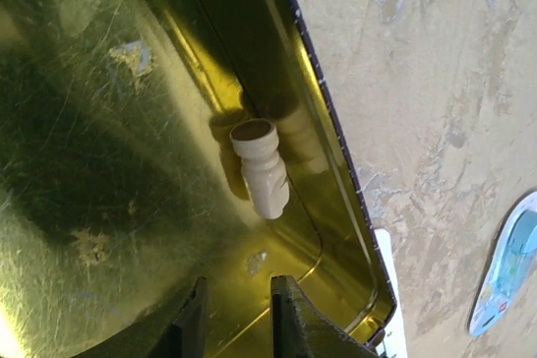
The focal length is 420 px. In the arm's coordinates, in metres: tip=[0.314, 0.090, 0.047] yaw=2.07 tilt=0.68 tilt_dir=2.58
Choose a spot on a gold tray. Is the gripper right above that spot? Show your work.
Gold tray: at (47, 205)
Going straight down, the gripper lands at: (202, 243)
Error right in the picture ≈ -0.050 m
Error up in the picture ≈ 0.033 m
Picture right, in the arm's axes = (cos(yaw), sin(yaw)) = (cos(2.07), sin(2.07)) = (-0.479, 0.878)
Picture up, in the arm's axes = (-sin(yaw), cos(yaw)) = (-0.878, -0.479)
Move = error right * picture right + error up * picture up = -0.050 * (-0.479, 0.878) + 0.033 * (-0.878, -0.479) = (-0.005, -0.060) m
Goal = tip + move = (0.314, 0.090) + (-0.005, -0.060) = (0.309, 0.030) m
Length of the move = sqrt((-0.005)^2 + (-0.060)^2) = 0.060 m
Lined up (within 0.02 m)? 0.060 >= 0.02, so no
